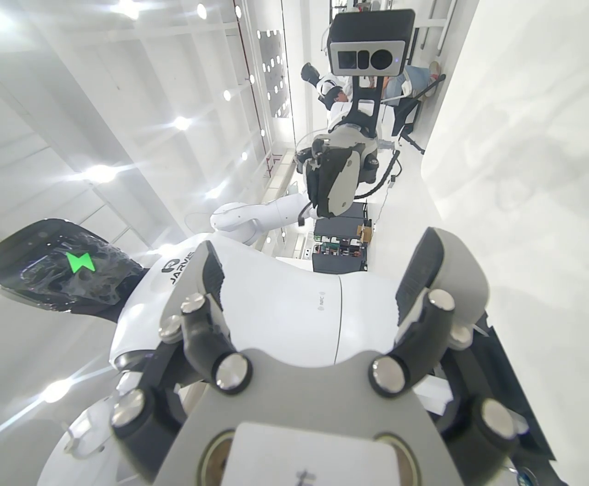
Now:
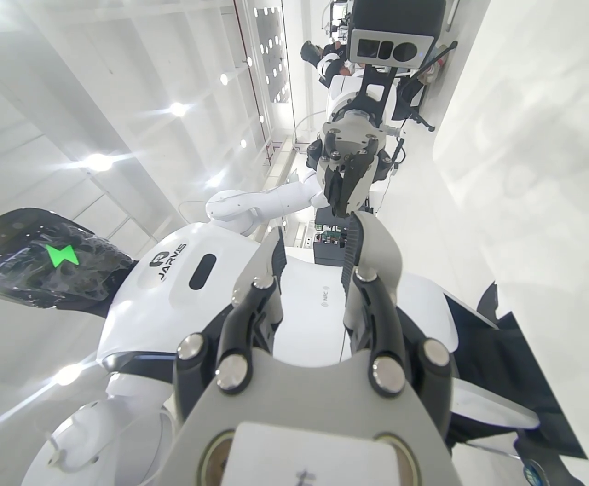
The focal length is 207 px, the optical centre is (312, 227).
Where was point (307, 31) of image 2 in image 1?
[307, 52]
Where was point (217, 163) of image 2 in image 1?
[218, 174]
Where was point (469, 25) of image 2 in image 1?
[457, 50]
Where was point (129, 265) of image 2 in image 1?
[139, 272]
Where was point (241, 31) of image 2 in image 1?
[245, 52]
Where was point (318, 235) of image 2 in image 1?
[317, 246]
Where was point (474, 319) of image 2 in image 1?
hidden
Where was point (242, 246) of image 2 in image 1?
[246, 254]
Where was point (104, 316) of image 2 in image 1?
[113, 319]
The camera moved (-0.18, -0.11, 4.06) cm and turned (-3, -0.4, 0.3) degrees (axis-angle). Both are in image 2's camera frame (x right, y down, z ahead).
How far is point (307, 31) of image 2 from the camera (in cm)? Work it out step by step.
Match in image 1: (307, 52)
Lens distortion: small
Corrected for the turn = (307, 52) rotated by (3, 0.4, -0.3) degrees = (307, 33)
Disparity in y = 33 − 31 = 2 px, too small to triangulate
Estimated depth ≈ 519.0 cm
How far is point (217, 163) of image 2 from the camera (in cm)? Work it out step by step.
Match in image 1: (218, 174)
Lens distortion: small
Corrected for the turn = (218, 174) rotated by (3, 0.4, -0.3) degrees = (218, 163)
Disparity in x = 218 − 217 = 1 px, too small to triangulate
Estimated depth ≈ 519.5 cm
